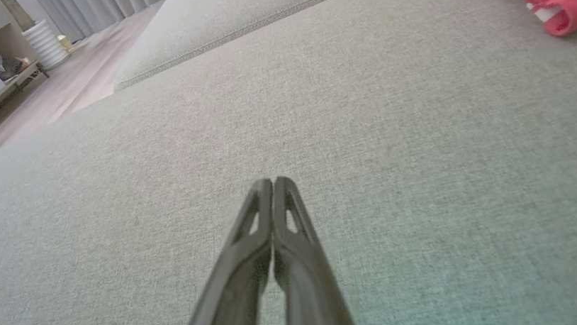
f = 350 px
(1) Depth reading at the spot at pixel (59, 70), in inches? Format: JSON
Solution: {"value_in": 114.8}
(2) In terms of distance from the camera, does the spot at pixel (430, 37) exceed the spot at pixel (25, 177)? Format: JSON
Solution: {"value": false}
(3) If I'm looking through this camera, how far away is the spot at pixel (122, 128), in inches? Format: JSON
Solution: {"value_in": 13.0}
